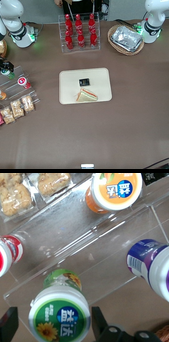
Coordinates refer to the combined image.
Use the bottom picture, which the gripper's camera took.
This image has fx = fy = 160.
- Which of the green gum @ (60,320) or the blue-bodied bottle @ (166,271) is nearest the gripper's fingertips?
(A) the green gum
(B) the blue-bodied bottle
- A
